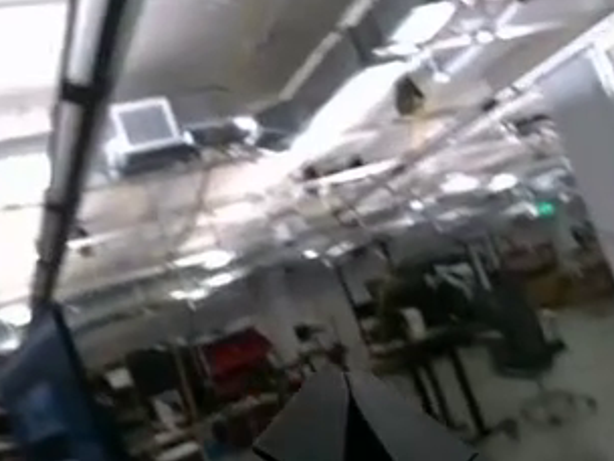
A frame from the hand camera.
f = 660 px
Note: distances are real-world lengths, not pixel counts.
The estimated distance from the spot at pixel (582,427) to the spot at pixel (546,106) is 214cm.
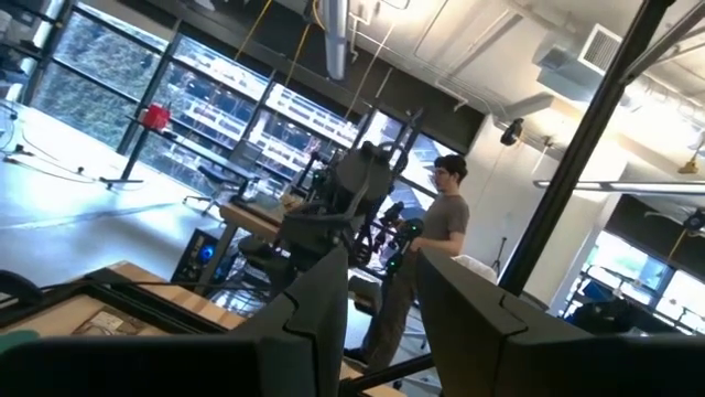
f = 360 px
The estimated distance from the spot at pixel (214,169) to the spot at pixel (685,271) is 581cm.
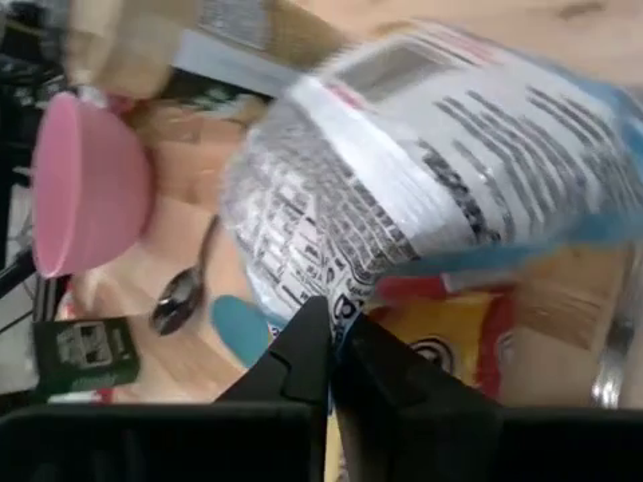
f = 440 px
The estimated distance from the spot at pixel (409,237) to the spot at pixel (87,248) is 29cm.
